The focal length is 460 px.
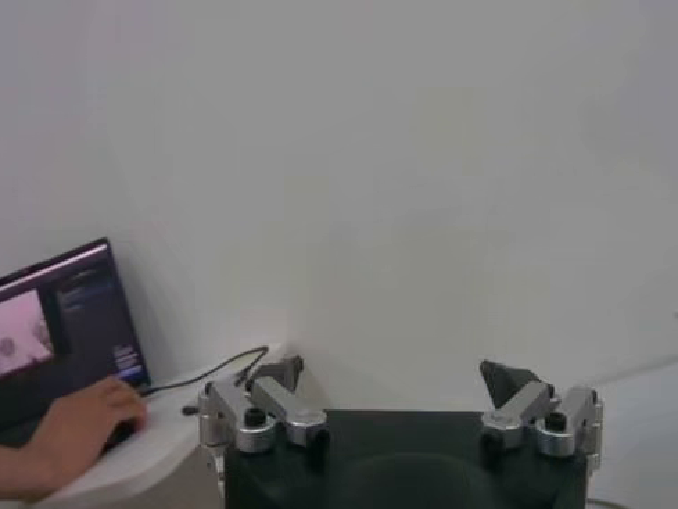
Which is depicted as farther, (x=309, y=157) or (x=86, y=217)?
(x=86, y=217)

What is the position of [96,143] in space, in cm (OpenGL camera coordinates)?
(-37.9, 17.4, -74.3)

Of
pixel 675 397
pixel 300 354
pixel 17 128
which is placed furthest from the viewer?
pixel 17 128

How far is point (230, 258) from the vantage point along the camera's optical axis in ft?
2.356

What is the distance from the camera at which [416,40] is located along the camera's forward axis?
1.998 feet

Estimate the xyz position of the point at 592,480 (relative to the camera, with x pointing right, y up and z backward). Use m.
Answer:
(0.262, -0.233, -0.447)

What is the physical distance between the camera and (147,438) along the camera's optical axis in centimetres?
49.3

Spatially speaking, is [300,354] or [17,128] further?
[17,128]

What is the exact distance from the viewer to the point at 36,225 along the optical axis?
0.792m

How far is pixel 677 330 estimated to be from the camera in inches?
22.77

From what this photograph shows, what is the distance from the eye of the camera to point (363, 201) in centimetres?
65.7

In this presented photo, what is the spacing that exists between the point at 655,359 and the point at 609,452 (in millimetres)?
192

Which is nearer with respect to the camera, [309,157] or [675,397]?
[675,397]

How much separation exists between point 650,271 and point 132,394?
67.1 cm

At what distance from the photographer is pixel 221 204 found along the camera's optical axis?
2.327 feet

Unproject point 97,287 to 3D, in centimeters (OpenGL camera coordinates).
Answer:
(-38.4, -5.3, -75.7)

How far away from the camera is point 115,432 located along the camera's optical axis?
0.527 meters

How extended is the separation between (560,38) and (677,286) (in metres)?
0.363

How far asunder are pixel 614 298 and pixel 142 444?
0.604m

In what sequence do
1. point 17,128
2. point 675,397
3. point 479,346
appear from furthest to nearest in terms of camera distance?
1. point 17,128
2. point 479,346
3. point 675,397

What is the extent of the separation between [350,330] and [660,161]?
48.3 centimetres

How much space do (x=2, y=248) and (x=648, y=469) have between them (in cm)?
98.9

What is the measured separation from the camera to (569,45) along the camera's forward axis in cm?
56.6
